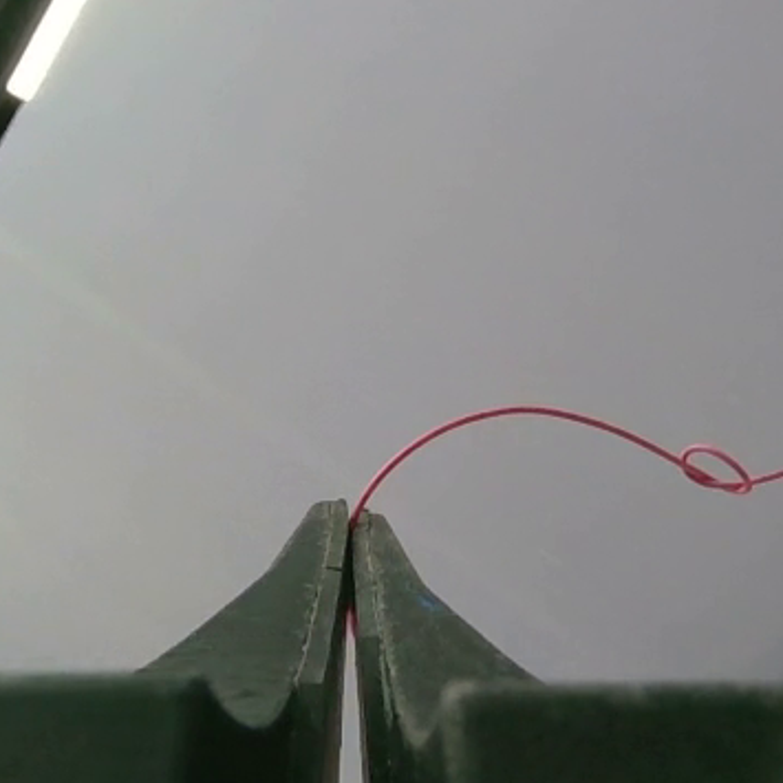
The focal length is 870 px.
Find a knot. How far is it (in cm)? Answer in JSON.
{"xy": [742, 484], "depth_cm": 56.5}
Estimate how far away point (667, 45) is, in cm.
57.1
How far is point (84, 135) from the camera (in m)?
0.663
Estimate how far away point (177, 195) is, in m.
0.649
